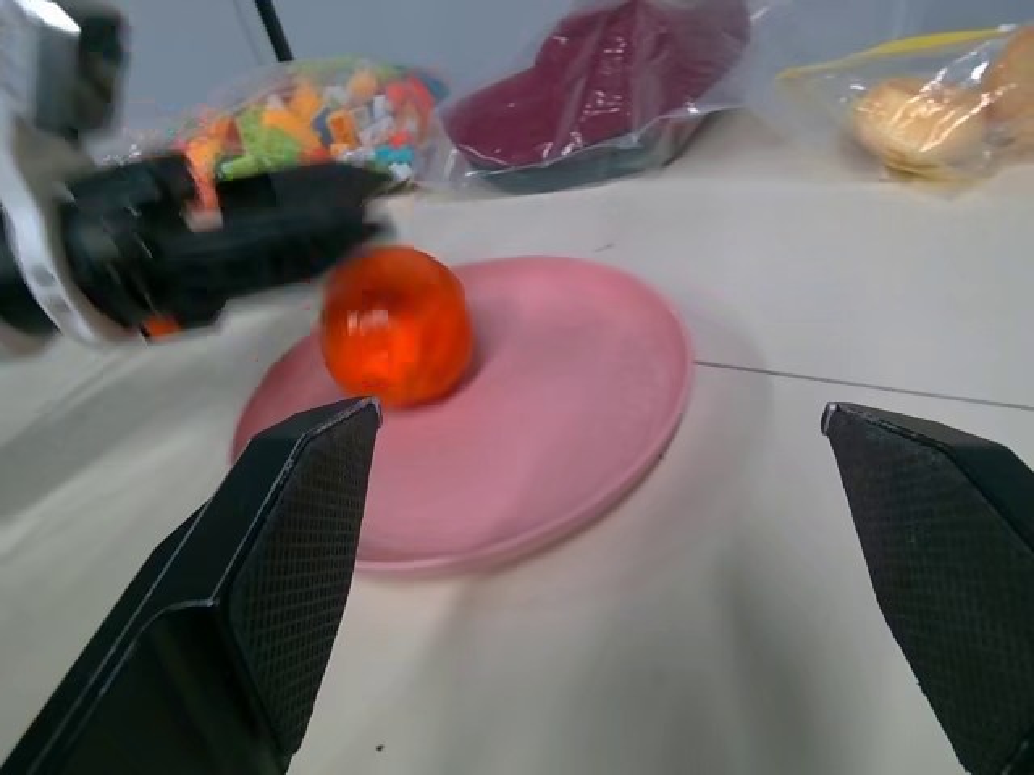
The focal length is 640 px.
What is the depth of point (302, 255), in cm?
22.1
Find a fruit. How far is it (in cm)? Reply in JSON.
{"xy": [396, 331], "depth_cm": 26.0}
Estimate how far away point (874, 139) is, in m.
0.375
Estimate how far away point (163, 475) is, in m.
0.301
